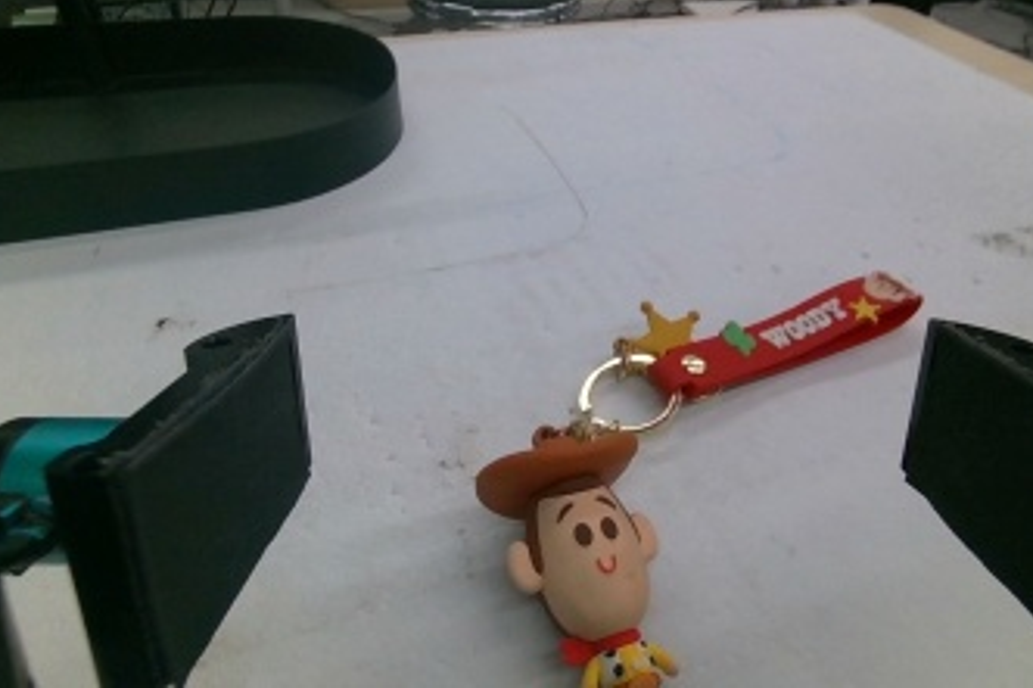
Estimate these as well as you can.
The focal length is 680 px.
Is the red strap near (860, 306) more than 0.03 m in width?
No

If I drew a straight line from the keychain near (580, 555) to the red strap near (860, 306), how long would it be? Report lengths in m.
0.140

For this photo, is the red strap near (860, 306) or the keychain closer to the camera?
keychain

